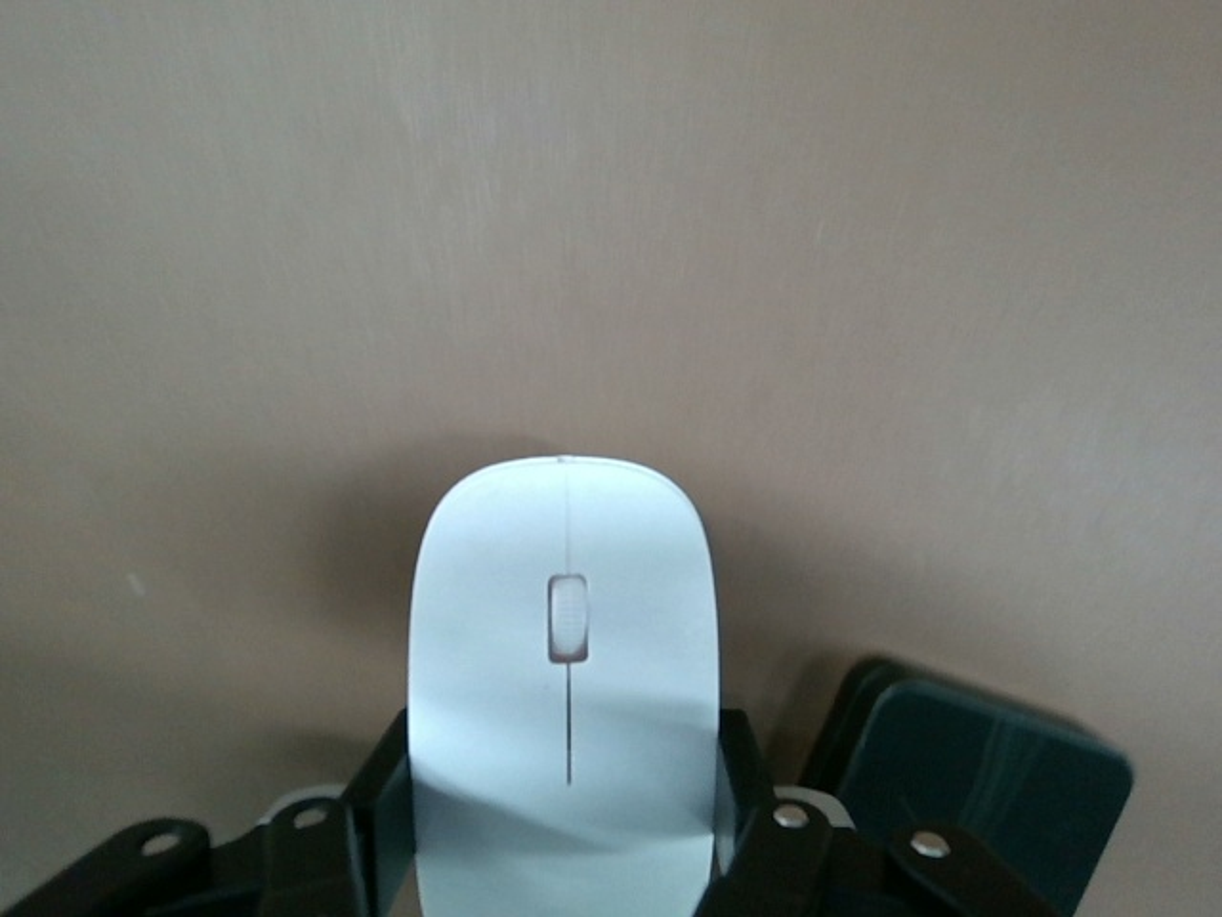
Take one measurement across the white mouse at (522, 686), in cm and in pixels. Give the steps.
Real size ≈ 5.6 cm
Edge pixels: (409, 686), (718, 686)
Size in pixels = 718 - 409 = 309 px
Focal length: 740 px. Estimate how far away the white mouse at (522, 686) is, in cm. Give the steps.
Distance from the camera = focal length * real size / size in pixels = 740 * 5.6 / 309 = 13.4 cm
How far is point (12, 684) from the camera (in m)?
0.157
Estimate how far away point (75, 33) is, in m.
0.139
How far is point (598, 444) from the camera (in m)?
0.163
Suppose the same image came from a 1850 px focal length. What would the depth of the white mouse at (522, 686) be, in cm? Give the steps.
Distance from the camera = focal length * real size / size in pixels = 1850 * 5.6 / 309 = 33.5 cm
